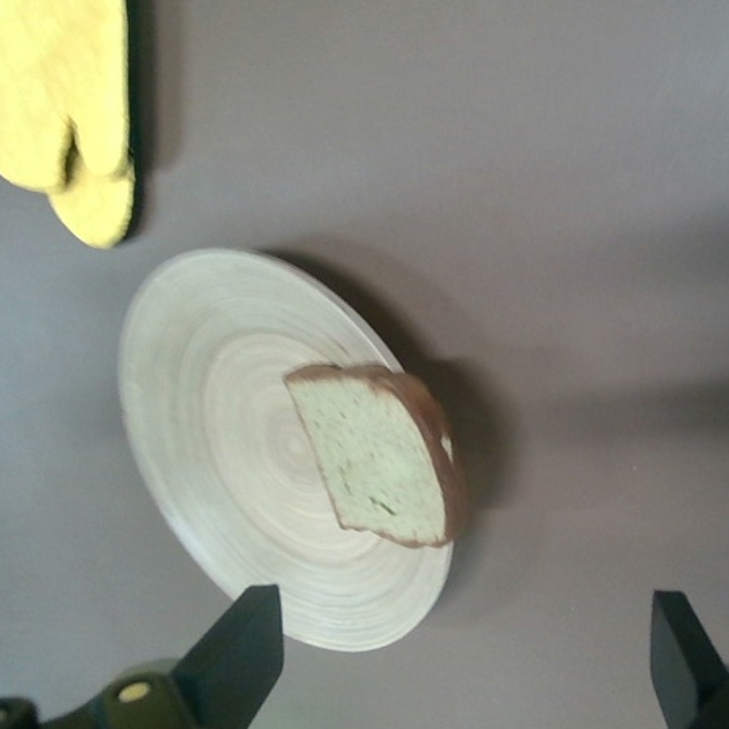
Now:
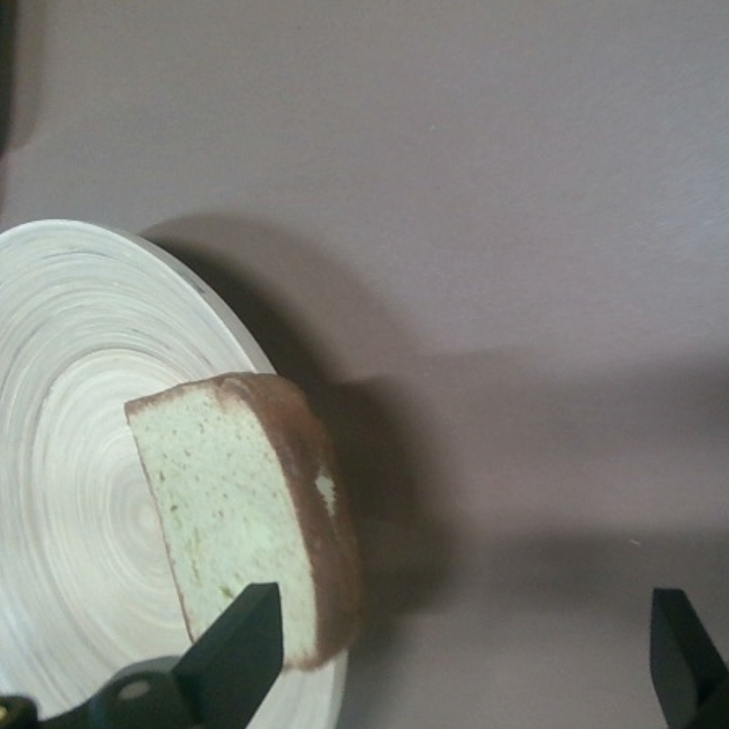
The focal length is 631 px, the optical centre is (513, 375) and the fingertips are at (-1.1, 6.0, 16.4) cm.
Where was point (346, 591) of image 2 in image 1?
[461, 503]
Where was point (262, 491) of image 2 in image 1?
[406, 446]
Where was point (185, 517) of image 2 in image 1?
[338, 452]
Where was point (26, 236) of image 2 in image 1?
[199, 259]
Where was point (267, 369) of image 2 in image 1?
[395, 364]
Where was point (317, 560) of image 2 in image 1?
[444, 487]
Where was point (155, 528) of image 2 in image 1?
[303, 453]
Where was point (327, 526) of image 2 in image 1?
[449, 468]
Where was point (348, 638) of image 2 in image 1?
[460, 529]
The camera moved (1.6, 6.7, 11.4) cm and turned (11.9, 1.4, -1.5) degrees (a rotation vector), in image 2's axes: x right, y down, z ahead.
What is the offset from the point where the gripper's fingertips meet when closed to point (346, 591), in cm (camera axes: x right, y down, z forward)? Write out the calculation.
Match in image 1: (461, 503)
Lens distortion: small
With the camera's turn undone = (461, 503) rotated by (-11.9, -1.4, 1.5) degrees = (436, 646)
Shift in x = 436 - 346 = 90 px
Pixels from centre = 436 - 513 = -77 px
Depth = (focal length * move right - pixels from centre * move ahead) / shift = (631 * 1.6 - (-77) * 11.4) / 90 = (1009.6 - (-877.8)) / 90 = 1887.4 / 90 = 21.0 cm
Right of the camera = (x - centre x) * depth / focal length = (346 - 513) * 21.0 / 631 = -5.6 cm
Down from the camera = (y - centre y) * depth / focal length = (591 - 375) * 21.0 / 631 = 7.2 cm
Offset = (right, down, depth) - fingertips = (-5.6, 7.2, 21.0) - (-1.1, 6.0, 16.4) = (-4.5, 1.2, 4.6) cm
Would closing now pinch that exact spot? no
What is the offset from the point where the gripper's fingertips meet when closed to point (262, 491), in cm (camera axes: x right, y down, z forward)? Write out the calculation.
Match in image 1: (406, 446)
Lens distortion: small
With the camera's turn undone = (406, 446) rotated by (-11.9, -1.4, 1.5) degrees = (381, 581)
Shift in x = 381 - 262 = 119 px
Pixels from centre = 381 - 513 = -132 px
Depth = (focal length * move right - pixels from centre * move ahead) / shift = (631 * 1.6 - (-132) * 11.4) / 119 = (1009.6 - (-1504.8)) / 119 = 2514.4 / 119 = 21.1 cm
Right of the camera = (x - centre x) * depth / focal length = (262 - 513) * 21.1 / 631 = -8.4 cm
Down from the camera = (y - centre y) * depth / focal length = (491 - 375) * 21.1 / 631 = 3.9 cm
Offset = (right, down, depth) - fingertips = (-8.4, 3.9, 21.1) - (-1.1, 6.0, 16.4) = (-7.3, -2.1, 4.7) cm
Would closing now pinch that exact spot? no
